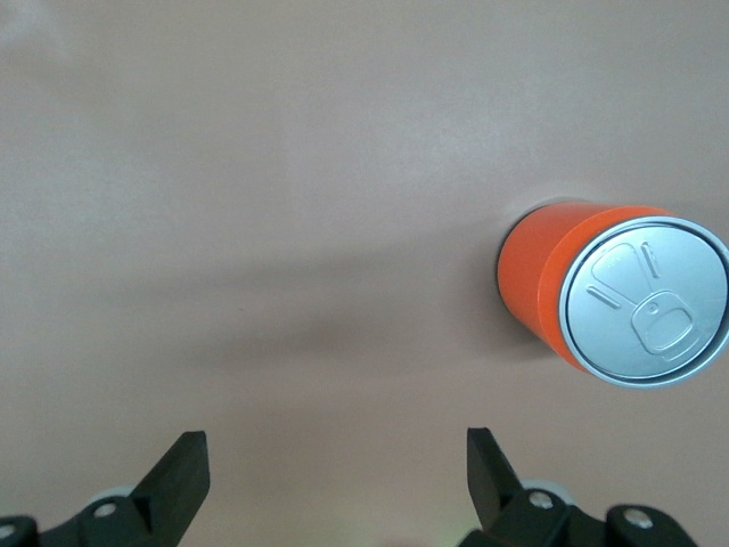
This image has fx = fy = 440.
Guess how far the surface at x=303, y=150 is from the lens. about 59.2 cm
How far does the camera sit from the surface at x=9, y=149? about 61.5 cm
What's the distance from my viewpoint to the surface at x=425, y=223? about 60.2 cm
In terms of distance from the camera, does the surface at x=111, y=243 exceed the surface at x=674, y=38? yes
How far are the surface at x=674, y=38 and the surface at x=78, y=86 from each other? about 77.5 cm
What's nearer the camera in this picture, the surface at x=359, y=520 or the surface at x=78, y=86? the surface at x=78, y=86
